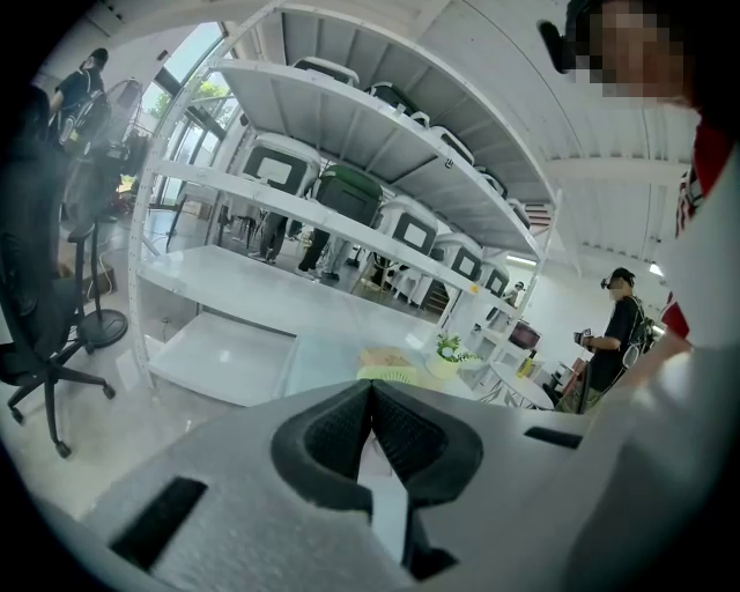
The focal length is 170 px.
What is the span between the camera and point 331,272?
325.5cm

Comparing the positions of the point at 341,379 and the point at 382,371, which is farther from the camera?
the point at 341,379

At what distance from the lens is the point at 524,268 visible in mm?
3953

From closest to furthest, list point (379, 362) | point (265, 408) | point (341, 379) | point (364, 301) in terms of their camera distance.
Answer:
point (265, 408) → point (341, 379) → point (379, 362) → point (364, 301)

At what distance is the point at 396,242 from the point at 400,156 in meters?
0.50

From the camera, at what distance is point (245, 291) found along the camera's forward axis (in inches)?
23.99

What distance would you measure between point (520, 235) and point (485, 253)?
0.62 m

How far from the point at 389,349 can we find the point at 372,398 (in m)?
0.48

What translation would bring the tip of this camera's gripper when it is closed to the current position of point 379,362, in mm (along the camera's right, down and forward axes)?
(21, 145, 366)

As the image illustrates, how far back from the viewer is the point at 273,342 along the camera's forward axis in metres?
0.51

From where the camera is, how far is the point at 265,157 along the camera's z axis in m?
0.50

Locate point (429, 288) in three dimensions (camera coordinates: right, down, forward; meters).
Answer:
(1.270, -0.100, 3.582)

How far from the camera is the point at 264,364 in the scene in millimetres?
414

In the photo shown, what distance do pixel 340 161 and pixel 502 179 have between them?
1.14 metres

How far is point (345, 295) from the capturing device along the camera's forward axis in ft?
3.78

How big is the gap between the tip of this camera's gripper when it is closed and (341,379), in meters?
0.36

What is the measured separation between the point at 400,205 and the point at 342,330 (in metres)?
0.60

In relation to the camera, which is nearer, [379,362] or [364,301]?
[379,362]

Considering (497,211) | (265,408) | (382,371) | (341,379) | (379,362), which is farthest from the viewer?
(497,211)

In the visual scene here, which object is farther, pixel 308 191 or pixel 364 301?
pixel 364 301

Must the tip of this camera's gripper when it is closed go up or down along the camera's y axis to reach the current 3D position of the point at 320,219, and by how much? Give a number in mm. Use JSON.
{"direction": "up", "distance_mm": 275}

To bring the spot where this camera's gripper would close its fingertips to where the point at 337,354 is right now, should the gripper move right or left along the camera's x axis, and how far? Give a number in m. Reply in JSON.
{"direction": "left", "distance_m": 0.108}

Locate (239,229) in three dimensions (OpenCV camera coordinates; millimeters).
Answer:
(-2389, -1176, 2675)

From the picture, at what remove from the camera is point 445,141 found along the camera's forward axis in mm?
623

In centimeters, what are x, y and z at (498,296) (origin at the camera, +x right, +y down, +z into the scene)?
(92.0, 2.4, 107.6)

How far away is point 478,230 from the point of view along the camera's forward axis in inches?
44.91

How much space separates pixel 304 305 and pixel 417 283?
10.692ft
